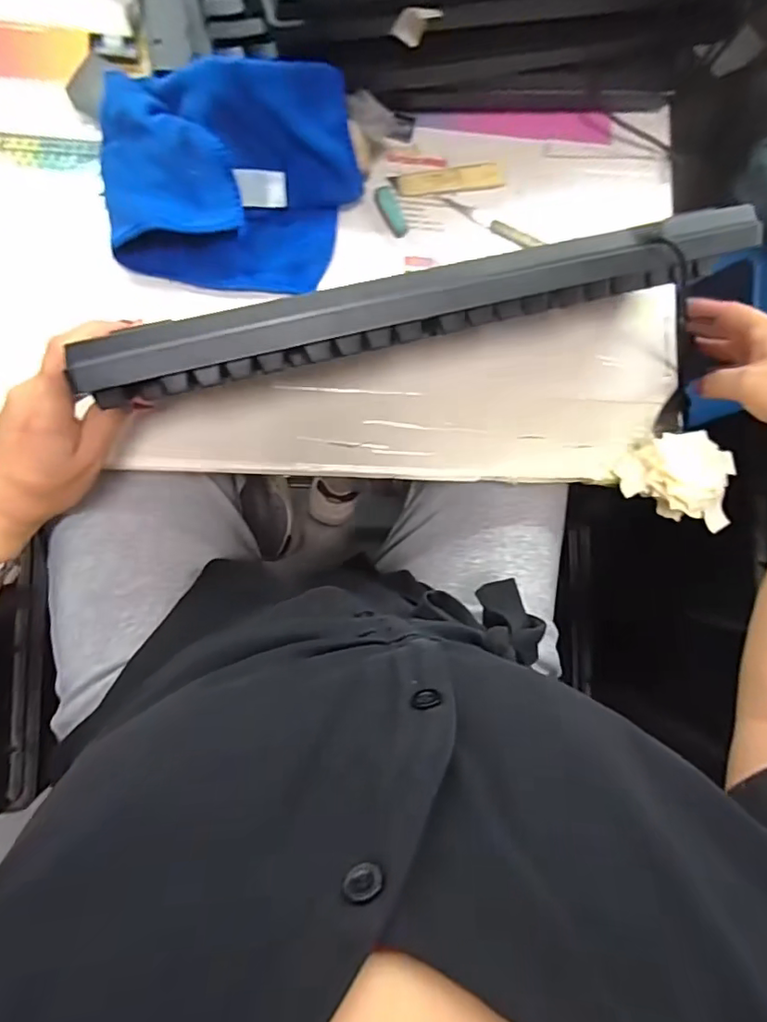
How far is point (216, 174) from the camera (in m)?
0.364
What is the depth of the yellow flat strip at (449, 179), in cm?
46.5
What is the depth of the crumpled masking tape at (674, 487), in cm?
44.6
